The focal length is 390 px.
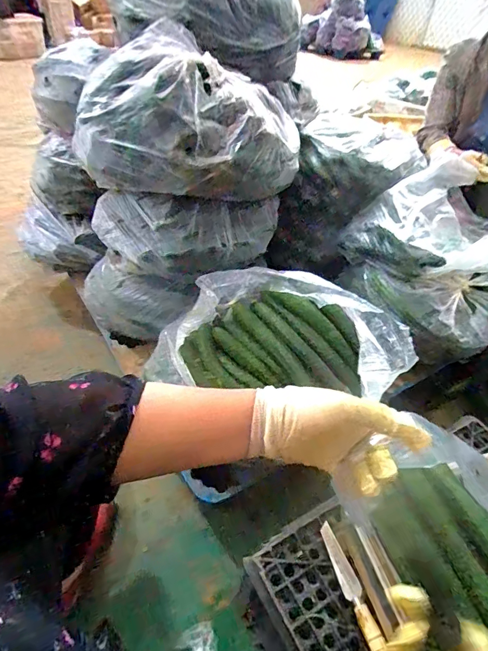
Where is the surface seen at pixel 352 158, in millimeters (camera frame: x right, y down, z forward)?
(296, -455, 1076)

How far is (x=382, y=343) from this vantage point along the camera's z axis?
815mm

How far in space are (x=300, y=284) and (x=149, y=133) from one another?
17.21 inches

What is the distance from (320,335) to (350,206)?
52.0cm

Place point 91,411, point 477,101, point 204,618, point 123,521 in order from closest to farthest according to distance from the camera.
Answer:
point 91,411, point 204,618, point 123,521, point 477,101

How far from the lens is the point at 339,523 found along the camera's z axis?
664 mm

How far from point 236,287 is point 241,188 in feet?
0.747

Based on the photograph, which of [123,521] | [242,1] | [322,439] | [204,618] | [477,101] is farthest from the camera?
[477,101]

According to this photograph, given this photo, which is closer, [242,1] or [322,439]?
[322,439]

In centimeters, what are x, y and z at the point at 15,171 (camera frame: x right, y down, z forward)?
(-112.4, -76.0, 194.6)

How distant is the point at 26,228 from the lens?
3.886 ft

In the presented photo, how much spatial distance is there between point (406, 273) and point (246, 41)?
682mm

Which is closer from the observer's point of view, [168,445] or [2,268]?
[168,445]

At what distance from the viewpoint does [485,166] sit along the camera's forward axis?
1.157m

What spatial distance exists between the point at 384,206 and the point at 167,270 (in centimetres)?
62.9

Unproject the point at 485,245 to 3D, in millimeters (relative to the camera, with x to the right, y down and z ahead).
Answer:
(607, -201, 991)

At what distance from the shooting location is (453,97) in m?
1.407

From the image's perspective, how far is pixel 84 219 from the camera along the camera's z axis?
1.147 m

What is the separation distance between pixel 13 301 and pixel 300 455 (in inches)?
52.39

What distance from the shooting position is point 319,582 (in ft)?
1.995

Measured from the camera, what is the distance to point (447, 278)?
101.2cm

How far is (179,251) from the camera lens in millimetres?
890

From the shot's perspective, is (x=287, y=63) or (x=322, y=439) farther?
(x=287, y=63)
